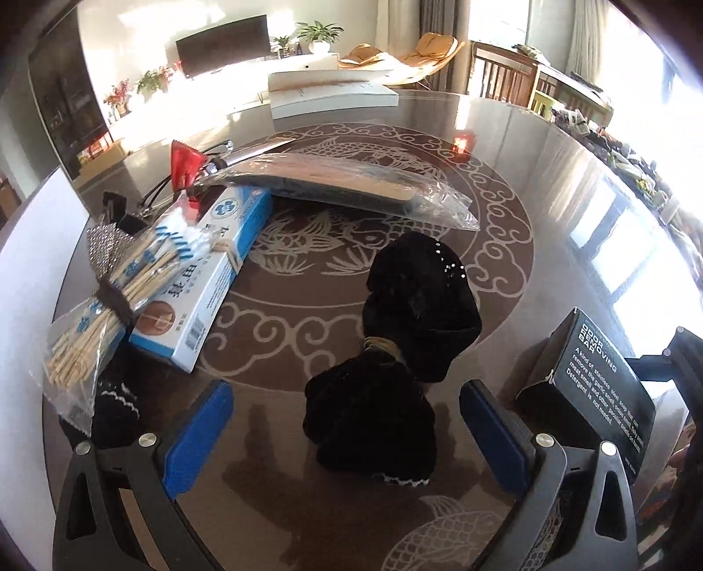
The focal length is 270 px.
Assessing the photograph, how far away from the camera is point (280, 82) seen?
0.343 m

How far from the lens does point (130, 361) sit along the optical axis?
0.414ft

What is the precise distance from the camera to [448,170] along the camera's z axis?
0.786 ft

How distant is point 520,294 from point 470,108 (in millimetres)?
470

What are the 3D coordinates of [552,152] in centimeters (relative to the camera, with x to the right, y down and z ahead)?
(35.4, -26.3, 30.2)

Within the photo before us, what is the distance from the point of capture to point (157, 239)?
123 mm

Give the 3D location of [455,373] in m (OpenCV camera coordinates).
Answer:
(0.058, 0.034, 0.131)

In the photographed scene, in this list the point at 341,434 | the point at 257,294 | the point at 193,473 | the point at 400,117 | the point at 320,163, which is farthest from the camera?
the point at 400,117

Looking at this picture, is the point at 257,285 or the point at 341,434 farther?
the point at 257,285

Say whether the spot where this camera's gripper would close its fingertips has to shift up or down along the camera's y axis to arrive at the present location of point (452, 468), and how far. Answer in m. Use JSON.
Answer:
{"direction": "down", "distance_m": 0.040}

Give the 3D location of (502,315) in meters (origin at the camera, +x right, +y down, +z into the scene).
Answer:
(0.098, 0.005, 0.149)

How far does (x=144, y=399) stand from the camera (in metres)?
0.119

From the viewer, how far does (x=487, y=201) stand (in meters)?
0.210

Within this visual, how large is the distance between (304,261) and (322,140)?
0.688 feet

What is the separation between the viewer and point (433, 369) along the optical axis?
111mm

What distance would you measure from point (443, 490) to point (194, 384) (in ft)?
0.442

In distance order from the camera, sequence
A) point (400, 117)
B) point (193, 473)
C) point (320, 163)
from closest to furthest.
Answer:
point (193, 473) < point (320, 163) < point (400, 117)

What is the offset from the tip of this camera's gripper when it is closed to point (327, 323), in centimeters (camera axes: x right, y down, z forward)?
(-0.9, -2.6, 1.5)

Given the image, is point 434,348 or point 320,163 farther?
point 320,163

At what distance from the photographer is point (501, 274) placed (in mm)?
166

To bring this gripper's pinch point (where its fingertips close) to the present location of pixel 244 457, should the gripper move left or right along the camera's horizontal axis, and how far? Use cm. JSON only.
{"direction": "left", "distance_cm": 4.7}

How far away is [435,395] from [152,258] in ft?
0.543

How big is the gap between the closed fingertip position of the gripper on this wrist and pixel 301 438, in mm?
36

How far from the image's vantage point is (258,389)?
0.126 m

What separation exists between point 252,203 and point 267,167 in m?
0.037

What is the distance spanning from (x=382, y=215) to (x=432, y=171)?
0.104 m

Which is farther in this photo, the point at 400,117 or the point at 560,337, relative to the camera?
the point at 400,117
